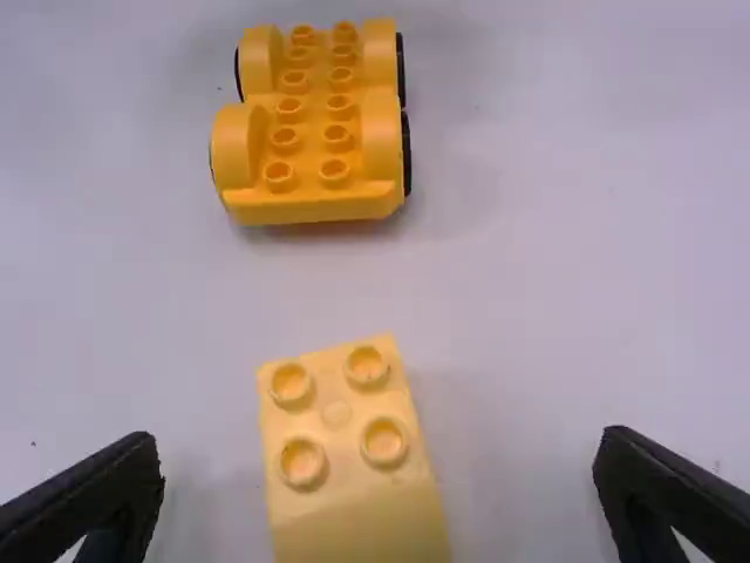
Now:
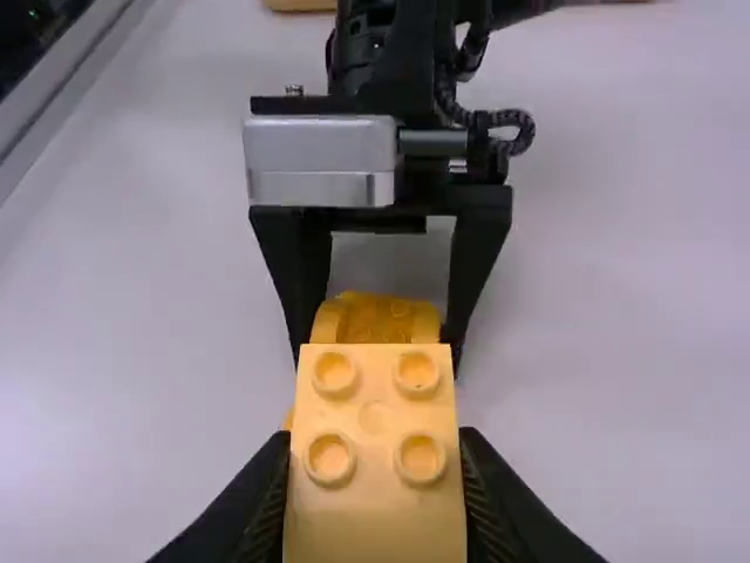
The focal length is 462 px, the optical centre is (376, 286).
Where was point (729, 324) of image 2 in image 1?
[696, 29]
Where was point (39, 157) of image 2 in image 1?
out of view
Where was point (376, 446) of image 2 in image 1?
moved
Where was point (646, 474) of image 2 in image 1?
[659, 149]
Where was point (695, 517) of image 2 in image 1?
[724, 170]
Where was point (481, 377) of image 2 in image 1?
[452, 111]
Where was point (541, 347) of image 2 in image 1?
[511, 78]
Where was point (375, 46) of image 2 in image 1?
out of view
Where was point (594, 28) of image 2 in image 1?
out of view
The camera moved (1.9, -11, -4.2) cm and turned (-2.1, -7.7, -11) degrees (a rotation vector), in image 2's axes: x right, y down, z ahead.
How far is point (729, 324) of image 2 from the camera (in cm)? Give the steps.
Match in image 1: (696, 29)
Lens distortion: small
Without the rotation = (696, 29) rotated by (2.1, 7.7, 11) degrees = (860, 55)
Parallax in y = 55 - 324 = -269 px
Pixels from centre = 55 - 286 = -231 px
Depth = (focal length * move down - pixels from centre * move ahead) / parallax = (462 * (-11) - (-231) * (-4.2)) / (-269) = (-5082 - 970.2) / (-269) = -6052.2 / (-269) = 22.5 cm
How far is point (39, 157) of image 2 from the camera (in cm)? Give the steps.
Match in image 1: out of view, so can't triangulate
Depth by eye ≈ 33.6 cm
